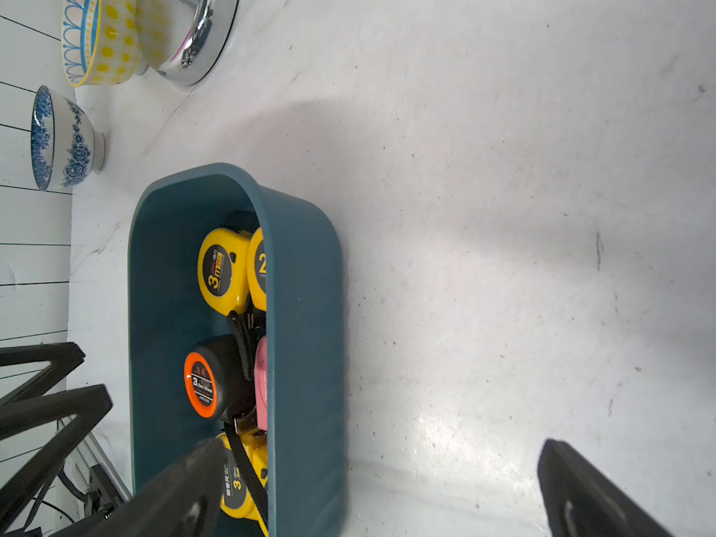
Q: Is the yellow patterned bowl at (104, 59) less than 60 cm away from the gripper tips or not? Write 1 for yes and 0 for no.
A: 1
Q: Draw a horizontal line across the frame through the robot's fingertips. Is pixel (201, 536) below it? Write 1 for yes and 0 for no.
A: 1
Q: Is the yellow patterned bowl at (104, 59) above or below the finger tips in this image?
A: above
